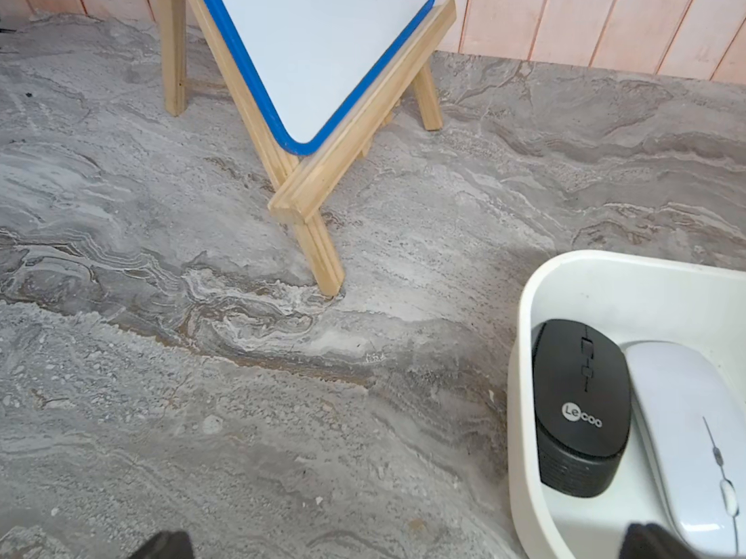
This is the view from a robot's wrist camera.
### Sideways adjustment for the black mouse seen at column 578, row 364 (mm)? Count right as positive.
95

### left/right + up/down from the gripper's centerline to the wooden easel leg seen at column 172, row 48
I need it in mm. Use signs: + is right and up.
[-166, 82]

### In the direction the gripper is pointing, how far off is the wooden easel leg seen at column 172, row 48 (mm)?
296

### The white mouse seen at column 696, row 434, relative to the gripper: left side or right side?
right

### Give the along-axis distance from the fingertip plane to the black mouse seen at column 578, row 364. I need it in mm.
144

### Robot self-check: advance 60mm in gripper direction; still short of the white mouse seen at column 696, row 434? Answer yes or no.
yes

